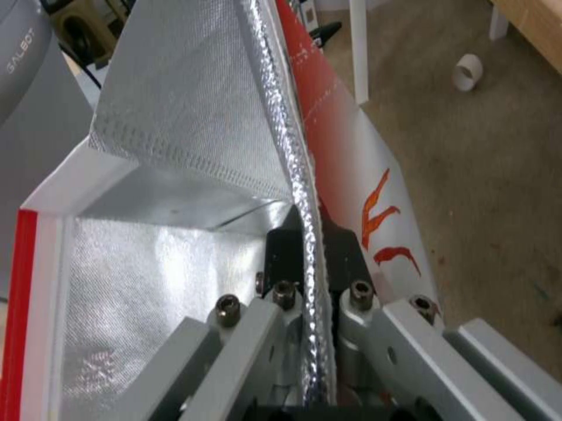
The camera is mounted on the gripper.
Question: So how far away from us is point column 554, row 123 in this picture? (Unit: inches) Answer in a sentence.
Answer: The depth of point column 554, row 123 is 34.4 inches.

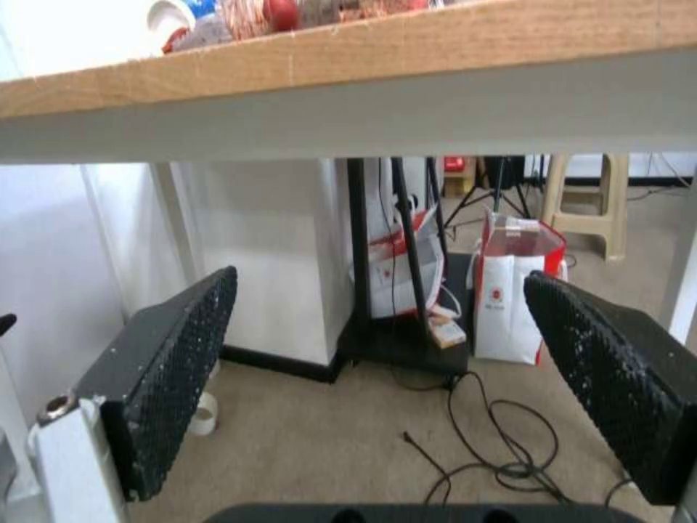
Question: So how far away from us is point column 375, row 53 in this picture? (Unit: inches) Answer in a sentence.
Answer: The depth of point column 375, row 53 is 6.4 inches.

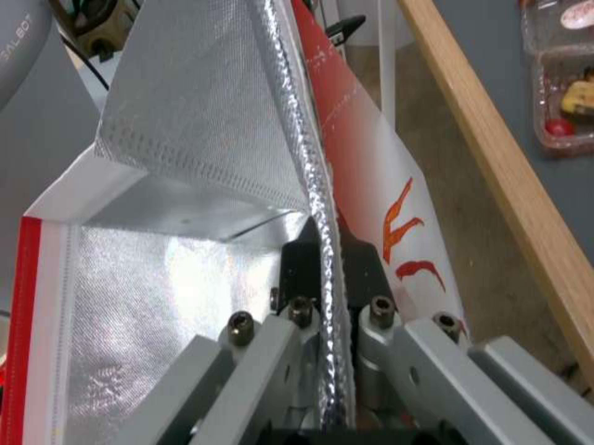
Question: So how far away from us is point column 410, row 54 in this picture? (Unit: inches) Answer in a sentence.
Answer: The depth of point column 410, row 54 is 57.9 inches.

